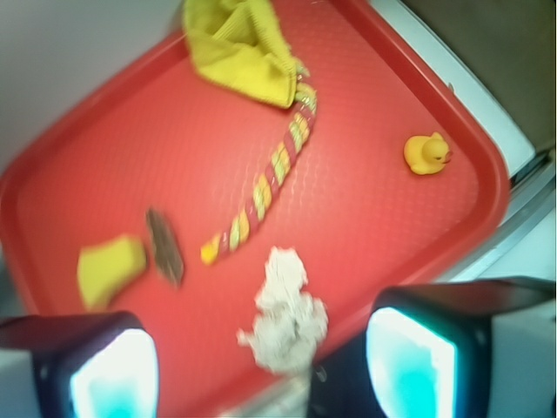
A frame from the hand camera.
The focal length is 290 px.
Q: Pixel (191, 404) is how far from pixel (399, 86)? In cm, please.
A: Roughly 33.0 centimetres in a straight line.
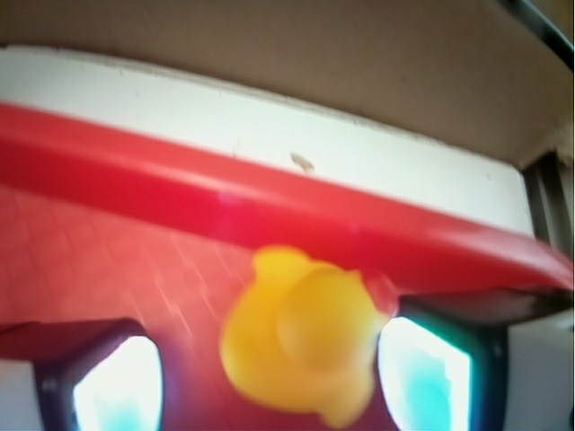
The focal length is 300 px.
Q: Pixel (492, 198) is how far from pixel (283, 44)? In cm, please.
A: Roughly 9.4 centimetres in a straight line.
